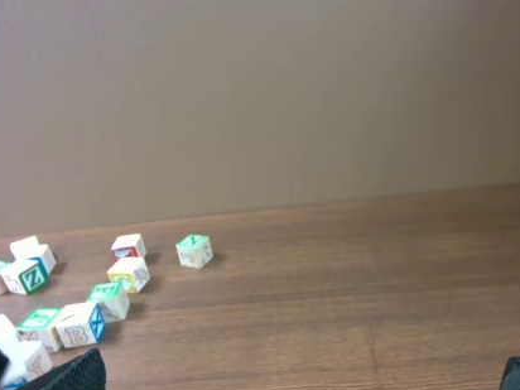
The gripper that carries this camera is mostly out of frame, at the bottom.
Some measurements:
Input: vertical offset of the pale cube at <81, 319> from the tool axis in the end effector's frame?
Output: down: 16.3 cm
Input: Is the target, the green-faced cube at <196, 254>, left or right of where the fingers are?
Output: left
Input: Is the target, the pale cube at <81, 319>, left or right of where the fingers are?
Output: left
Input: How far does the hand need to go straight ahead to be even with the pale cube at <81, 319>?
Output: 23.2 cm
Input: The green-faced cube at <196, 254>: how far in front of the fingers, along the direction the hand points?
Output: 35.7 cm
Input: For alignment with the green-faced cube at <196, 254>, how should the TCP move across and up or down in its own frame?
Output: left: 12.9 cm and down: 16.2 cm
